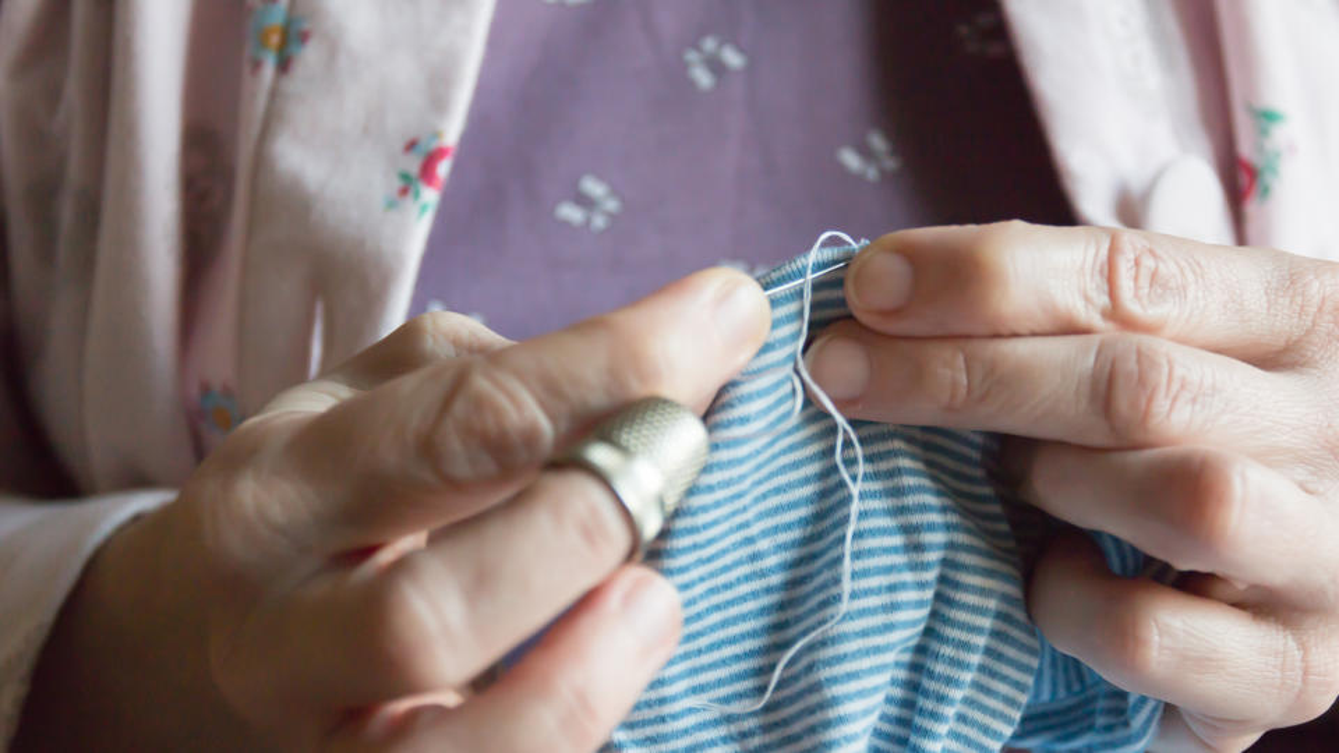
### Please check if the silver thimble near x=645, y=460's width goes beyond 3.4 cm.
No

